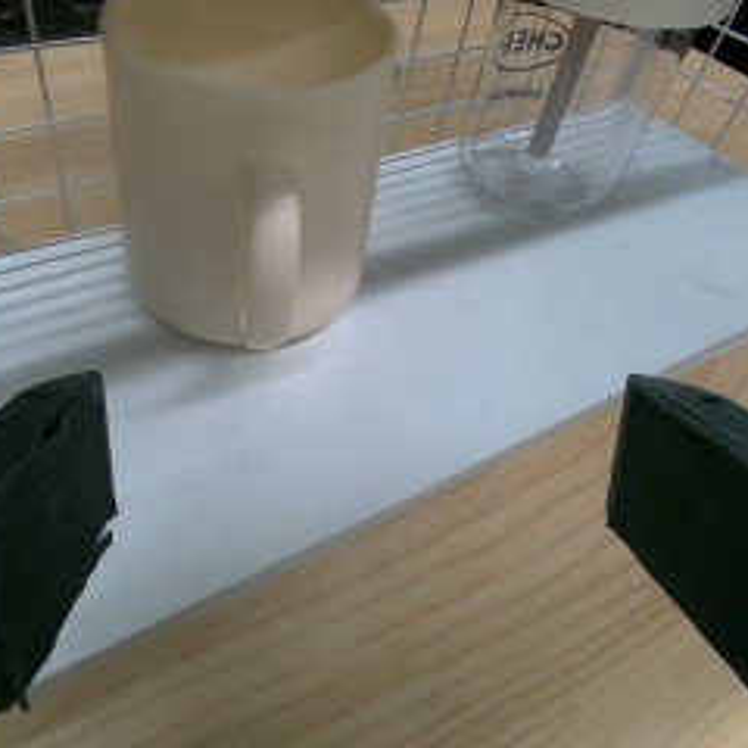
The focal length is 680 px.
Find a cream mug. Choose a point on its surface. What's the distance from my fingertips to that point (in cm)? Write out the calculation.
Where the fingertips would meet: at (354, 413), depth ≈ 11.2 cm
Cream mug: at (266, 54), depth ≈ 20.6 cm
Forward = object depth − fingertip depth = 20.6 − 11.2 = 9.4 cm
Right of the fingertips ≈ -1.8 cm
Down from the fingertips ≈ -10.4 cm
Straight-line distance = √(forward² + right² + down²) = √(9.4² + (-1.8)² + (-10.4)²) = 14.1 cm
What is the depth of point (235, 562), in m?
0.177
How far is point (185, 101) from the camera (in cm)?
16.2
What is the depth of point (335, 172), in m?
0.180
